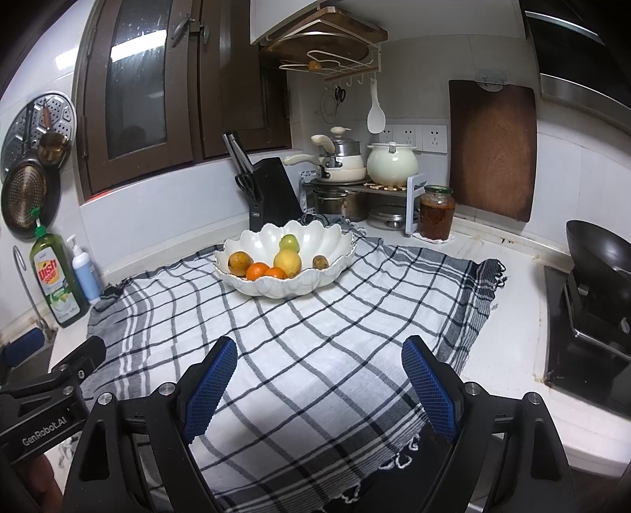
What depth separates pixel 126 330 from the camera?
347 millimetres

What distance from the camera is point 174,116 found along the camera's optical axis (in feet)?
1.645

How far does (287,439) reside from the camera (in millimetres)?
206

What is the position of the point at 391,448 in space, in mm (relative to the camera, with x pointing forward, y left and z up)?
(210, -81, -198)

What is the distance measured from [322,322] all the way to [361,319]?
2.39 inches

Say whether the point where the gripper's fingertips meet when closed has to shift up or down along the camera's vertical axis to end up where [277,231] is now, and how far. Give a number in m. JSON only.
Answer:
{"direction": "up", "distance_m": 0.134}

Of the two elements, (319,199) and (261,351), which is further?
(319,199)

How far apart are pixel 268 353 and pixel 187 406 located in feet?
0.859

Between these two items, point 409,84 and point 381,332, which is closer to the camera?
point 381,332

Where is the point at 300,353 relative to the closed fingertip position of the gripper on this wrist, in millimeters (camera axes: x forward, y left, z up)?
(183, 26, -73)

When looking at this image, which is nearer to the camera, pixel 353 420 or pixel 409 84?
pixel 353 420

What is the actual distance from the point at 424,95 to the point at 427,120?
9.1cm

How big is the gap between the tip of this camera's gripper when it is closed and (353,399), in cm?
17.4

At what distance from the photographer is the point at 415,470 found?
0.181 metres

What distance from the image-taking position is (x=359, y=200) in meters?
0.763

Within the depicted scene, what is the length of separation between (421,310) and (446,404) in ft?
1.093

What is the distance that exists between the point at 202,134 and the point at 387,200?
0.665 metres

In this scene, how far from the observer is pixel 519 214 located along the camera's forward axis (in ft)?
1.622

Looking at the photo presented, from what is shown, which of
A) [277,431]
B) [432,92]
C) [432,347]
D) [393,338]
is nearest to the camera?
[277,431]

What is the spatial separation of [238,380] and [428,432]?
24.3 centimetres

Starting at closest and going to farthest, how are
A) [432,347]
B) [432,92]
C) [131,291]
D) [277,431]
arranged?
[277,431] → [432,347] → [131,291] → [432,92]

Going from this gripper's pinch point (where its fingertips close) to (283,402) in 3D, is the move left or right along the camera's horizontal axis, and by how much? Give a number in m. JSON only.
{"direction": "left", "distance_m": 0.041}

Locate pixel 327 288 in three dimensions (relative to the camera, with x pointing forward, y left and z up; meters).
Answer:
(0.450, -0.016, -0.032)

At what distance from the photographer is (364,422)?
0.229 m

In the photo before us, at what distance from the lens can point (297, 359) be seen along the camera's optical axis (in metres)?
0.302

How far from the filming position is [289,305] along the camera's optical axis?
1.343 feet

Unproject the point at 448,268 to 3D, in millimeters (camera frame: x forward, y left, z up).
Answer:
(476, -282, 5)
